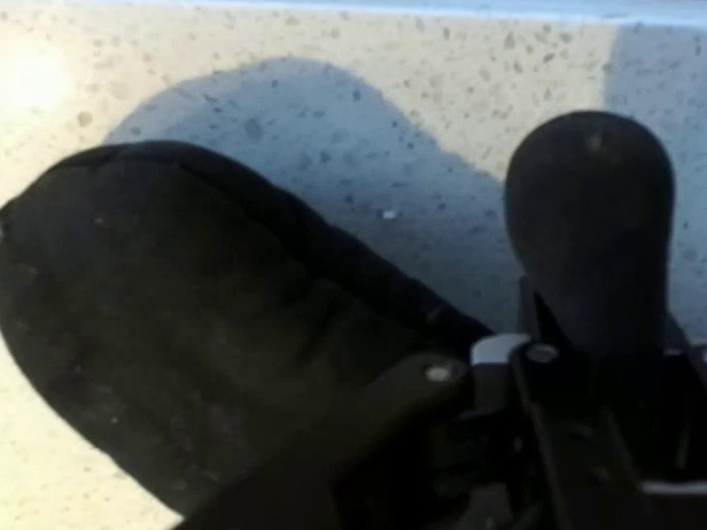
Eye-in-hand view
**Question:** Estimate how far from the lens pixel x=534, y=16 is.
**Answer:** about 0.172 meters

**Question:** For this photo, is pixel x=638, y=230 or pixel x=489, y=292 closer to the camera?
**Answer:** pixel x=638, y=230

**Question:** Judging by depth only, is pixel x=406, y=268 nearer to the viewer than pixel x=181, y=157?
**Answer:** no

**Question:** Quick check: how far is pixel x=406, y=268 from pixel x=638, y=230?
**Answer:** about 0.089 meters

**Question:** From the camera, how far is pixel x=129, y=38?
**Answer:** about 0.180 meters

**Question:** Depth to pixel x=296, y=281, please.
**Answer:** about 0.171 meters

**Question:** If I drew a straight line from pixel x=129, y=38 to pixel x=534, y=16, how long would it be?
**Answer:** about 0.099 meters

